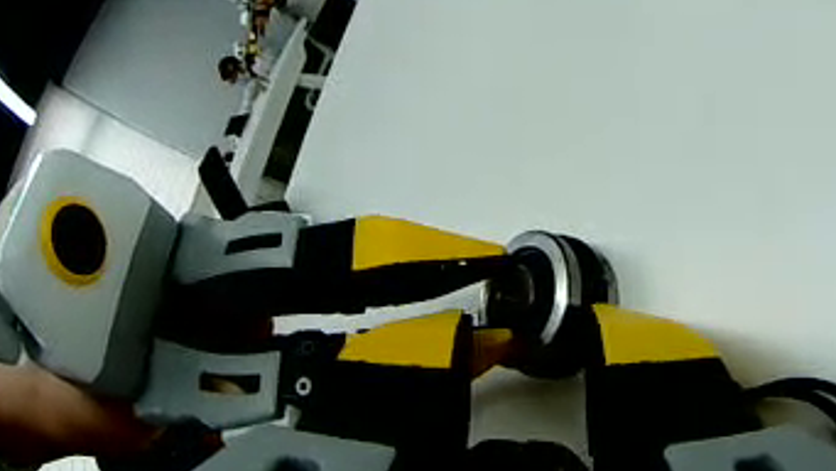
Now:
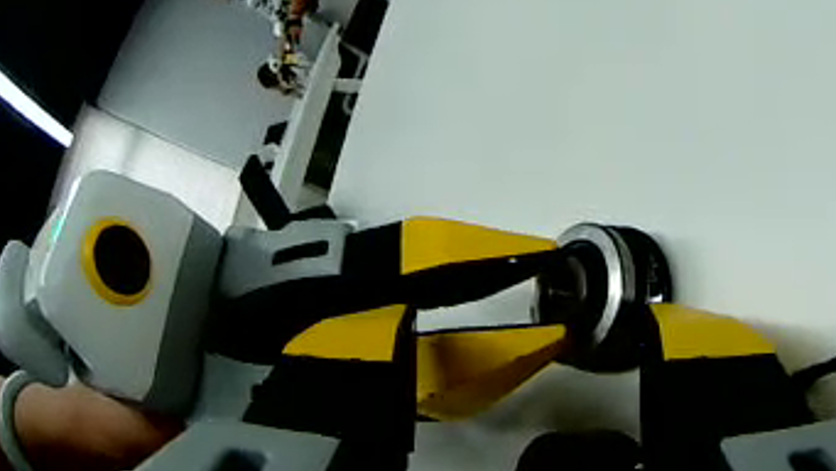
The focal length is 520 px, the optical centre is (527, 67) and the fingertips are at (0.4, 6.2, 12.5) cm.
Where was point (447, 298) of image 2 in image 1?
[396, 296]
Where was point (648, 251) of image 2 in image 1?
[596, 261]
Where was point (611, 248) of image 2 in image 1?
[559, 256]
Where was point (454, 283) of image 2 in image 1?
[404, 282]
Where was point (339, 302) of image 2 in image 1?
[291, 296]
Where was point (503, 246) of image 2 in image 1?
[453, 249]
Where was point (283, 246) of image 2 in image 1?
[237, 236]
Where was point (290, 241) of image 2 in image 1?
[244, 232]
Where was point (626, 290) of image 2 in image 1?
[572, 297]
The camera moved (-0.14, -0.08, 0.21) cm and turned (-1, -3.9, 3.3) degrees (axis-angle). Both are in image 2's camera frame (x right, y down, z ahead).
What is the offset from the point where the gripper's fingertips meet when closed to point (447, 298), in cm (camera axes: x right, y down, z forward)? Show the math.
In image 1: (396, 296)
Lens distortion: too large to triangulate
Estimated depth ≈ 14.9 cm
Right of the camera ≈ -2.5 cm
Down from the camera ≈ 7.2 cm
Offset = (right, down, depth) - fingertips = (-2.5, 7.2, 14.9) - (0.4, 6.2, 12.5) = (-2.9, 1.0, 2.4) cm
Between the fingers? no
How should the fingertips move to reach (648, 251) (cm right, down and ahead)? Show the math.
In image 1: (596, 261)
Lens distortion: small
With the camera's turn undone = (596, 261) rotated by (1, 3.9, -3.3) degrees = (643, 248)
Disparity in x = 643 - 648 = -5 px, too small to triangulate
Estimated depth ≈ 13.2 cm
Right of the camera ≈ 3.3 cm
Down from the camera ≈ 5.0 cm
Offset = (right, down, depth) - fingertips = (3.3, 5.0, 13.2) - (0.4, 6.2, 12.5) = (2.9, -1.2, 0.7) cm
Between the fingers? maybe
